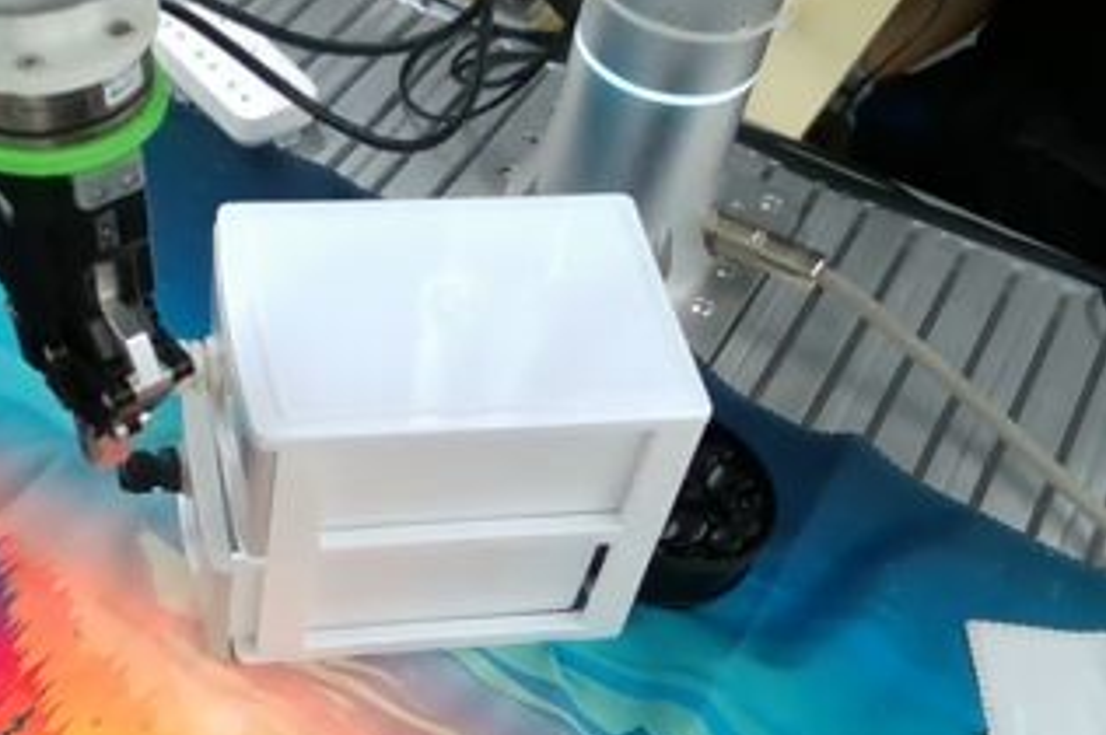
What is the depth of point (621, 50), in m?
1.01
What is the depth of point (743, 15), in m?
0.97
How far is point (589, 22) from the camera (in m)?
1.02
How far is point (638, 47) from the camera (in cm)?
99.6
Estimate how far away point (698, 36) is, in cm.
97.9
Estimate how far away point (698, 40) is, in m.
0.98
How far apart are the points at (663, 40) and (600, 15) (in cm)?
4.9
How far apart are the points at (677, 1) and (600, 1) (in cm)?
6.1
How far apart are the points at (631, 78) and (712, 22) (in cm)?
6.4
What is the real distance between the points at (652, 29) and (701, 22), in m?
0.03
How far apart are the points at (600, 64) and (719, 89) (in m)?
0.08
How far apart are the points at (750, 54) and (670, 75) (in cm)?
5.4
